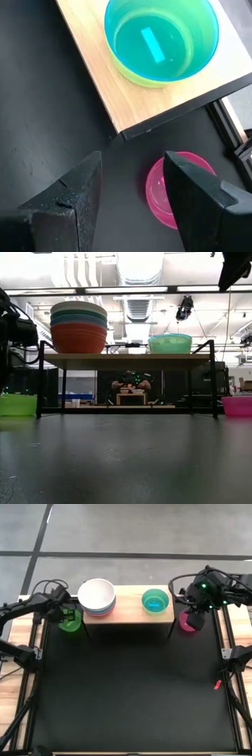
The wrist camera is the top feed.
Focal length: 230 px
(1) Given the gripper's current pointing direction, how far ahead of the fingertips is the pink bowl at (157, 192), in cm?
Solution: Around 23.7 cm forward.
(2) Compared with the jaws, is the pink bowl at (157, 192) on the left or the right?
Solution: Right!
